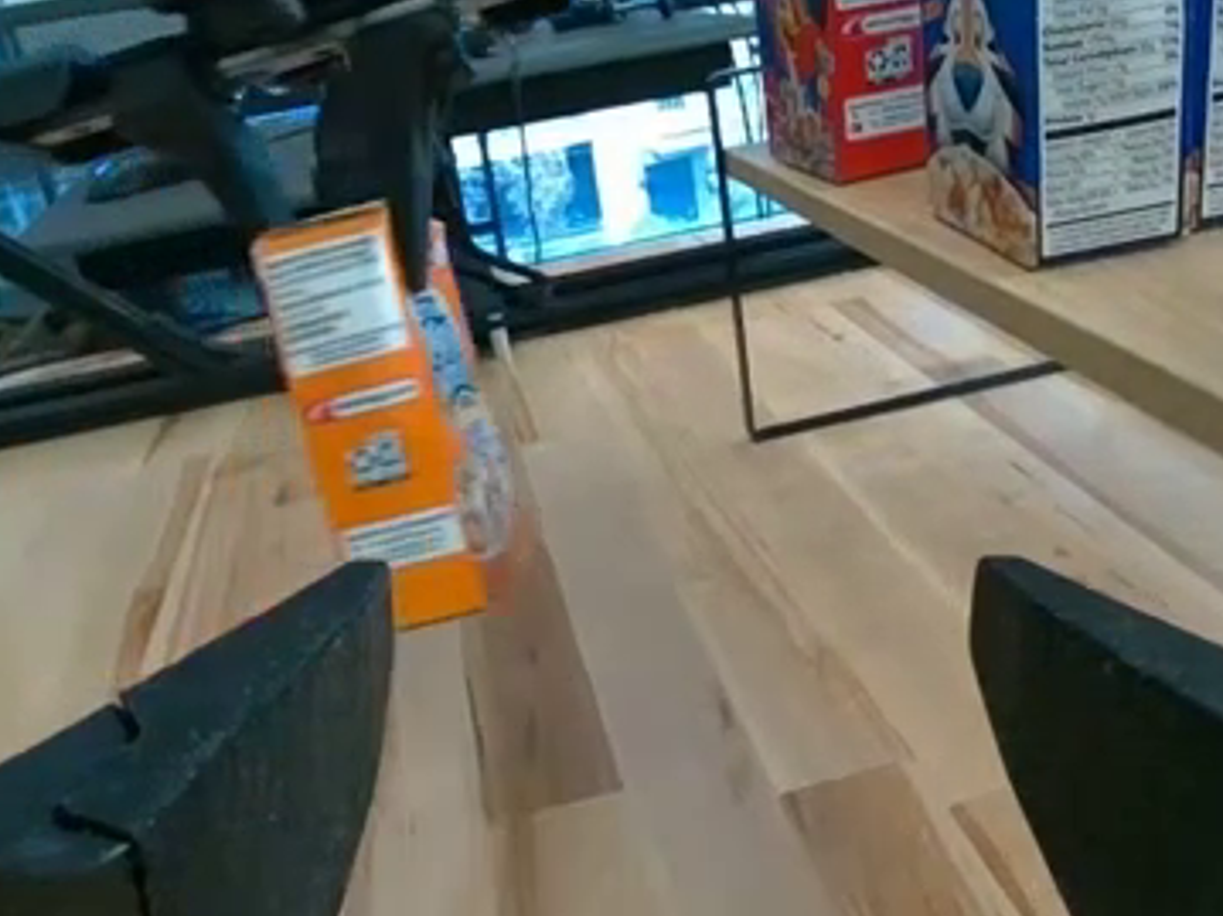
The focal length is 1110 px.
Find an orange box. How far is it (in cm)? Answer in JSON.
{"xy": [407, 447], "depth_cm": 31.5}
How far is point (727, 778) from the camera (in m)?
0.343
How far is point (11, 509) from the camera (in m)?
0.633
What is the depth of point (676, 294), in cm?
78.2
